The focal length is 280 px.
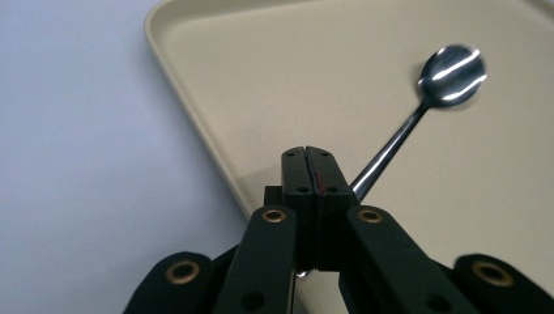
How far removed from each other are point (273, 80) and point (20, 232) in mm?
130

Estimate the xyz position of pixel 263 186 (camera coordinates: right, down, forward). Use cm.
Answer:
(-0.6, 1.3, 12.6)

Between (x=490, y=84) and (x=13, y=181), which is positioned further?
(x=490, y=84)

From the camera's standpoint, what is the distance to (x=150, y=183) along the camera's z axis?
118 millimetres

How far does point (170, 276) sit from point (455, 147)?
0.567ft

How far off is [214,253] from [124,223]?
0.119 feet

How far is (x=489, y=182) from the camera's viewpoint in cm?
16.0

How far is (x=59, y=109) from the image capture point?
0.128 m

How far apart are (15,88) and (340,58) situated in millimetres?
175

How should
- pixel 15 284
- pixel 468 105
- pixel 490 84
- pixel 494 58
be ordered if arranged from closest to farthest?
pixel 15 284, pixel 468 105, pixel 490 84, pixel 494 58

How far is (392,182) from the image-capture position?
0.144 m

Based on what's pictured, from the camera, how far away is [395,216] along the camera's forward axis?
0.440 feet

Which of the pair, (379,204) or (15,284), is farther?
(379,204)

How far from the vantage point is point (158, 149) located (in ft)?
0.418

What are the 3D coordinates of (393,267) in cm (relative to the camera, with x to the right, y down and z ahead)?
(2.3, 2.1, 5.5)

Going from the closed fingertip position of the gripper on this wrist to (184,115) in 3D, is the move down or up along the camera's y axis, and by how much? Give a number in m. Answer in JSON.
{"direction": "up", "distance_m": 0.028}

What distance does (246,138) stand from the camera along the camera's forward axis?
13.7cm

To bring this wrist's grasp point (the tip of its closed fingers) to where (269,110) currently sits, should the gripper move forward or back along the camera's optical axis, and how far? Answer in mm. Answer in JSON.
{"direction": "forward", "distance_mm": 36}

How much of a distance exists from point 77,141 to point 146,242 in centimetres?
5.6

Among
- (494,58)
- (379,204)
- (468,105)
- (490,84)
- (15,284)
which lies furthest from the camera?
(494,58)

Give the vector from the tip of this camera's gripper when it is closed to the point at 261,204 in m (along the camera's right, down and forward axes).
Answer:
(-0.016, 0.013, 0.008)

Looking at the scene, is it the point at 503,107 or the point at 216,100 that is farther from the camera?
the point at 503,107

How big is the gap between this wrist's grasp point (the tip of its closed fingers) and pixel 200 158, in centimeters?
4.8

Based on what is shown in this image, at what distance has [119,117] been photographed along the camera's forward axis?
0.433 ft

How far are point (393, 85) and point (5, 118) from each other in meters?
0.206

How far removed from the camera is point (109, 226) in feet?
0.349

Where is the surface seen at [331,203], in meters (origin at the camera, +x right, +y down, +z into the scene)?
(0.015, 0.013, 0.079)
